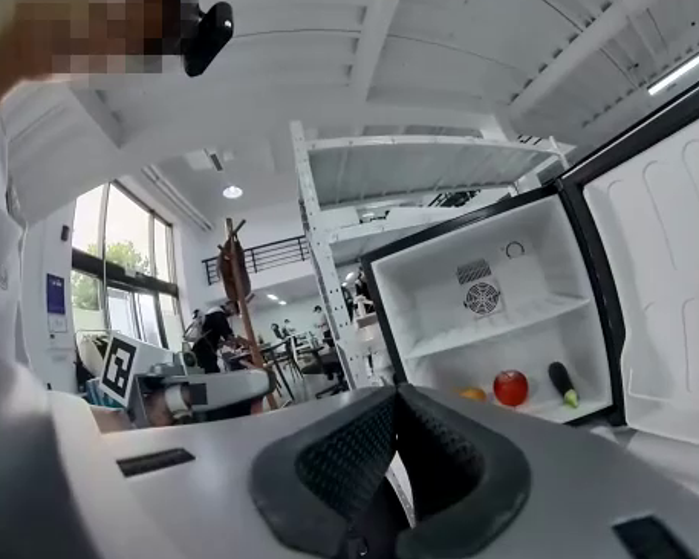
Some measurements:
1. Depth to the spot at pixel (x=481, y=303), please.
21 inches.
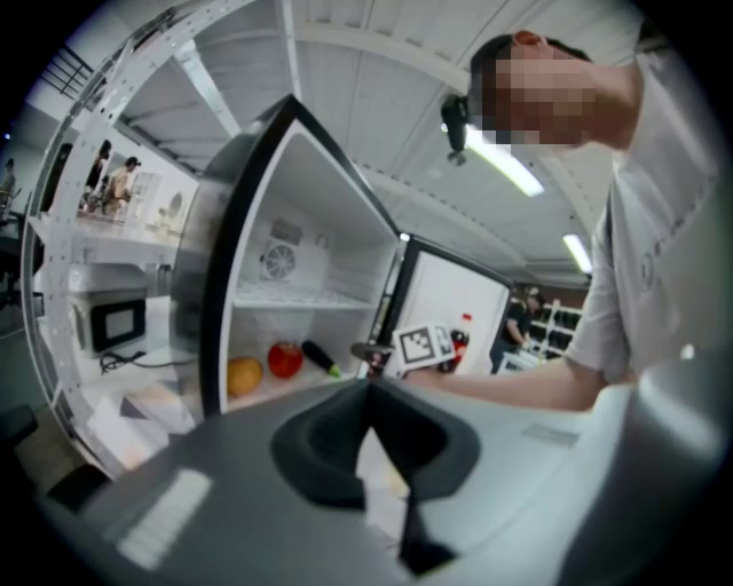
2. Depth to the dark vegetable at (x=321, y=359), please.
18 inches.
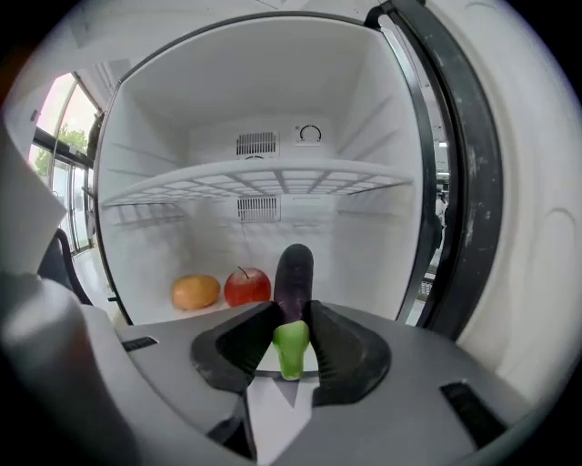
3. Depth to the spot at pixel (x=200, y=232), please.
12 inches.
